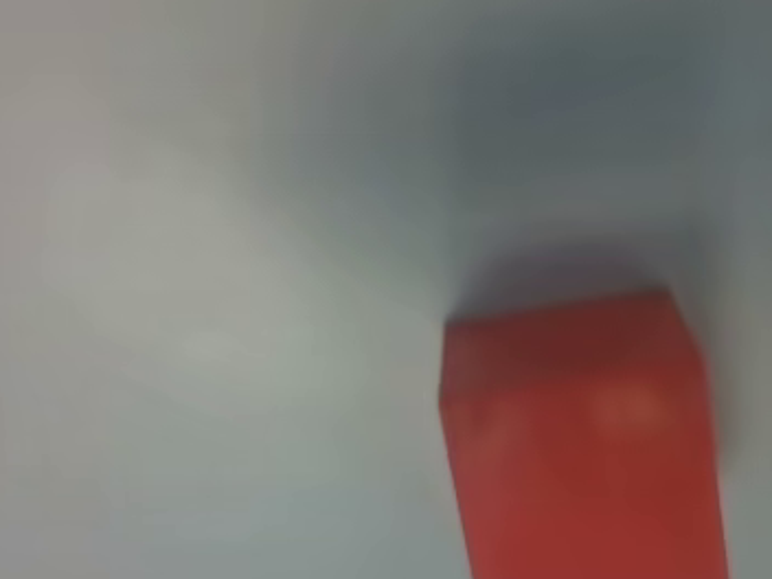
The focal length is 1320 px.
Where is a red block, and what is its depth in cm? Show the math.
Position in the image: (577, 406)
Endpoints: (454, 481), (714, 439)
Apparent span = sqrt((714 - 454)**2 + (481 - 439)**2) = 263 px
True span ~ 3.9 cm
Depth = focal length * true span / apparent span = 1320 * 3.9 / 263 = 19.6 cm
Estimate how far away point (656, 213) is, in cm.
22.4
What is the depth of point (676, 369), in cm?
19.1
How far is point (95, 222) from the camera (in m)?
0.220
